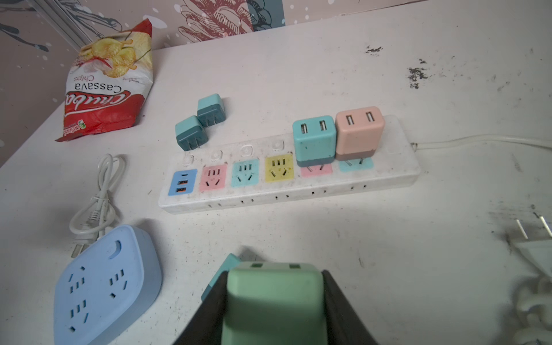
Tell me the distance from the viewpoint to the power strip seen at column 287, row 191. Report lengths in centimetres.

21.3

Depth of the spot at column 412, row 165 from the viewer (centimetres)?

19.3

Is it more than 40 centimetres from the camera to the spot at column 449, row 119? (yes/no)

no

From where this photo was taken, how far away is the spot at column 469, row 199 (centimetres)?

19.5

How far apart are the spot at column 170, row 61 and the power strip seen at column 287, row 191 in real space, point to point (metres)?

0.493

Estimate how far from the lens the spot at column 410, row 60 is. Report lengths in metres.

0.313

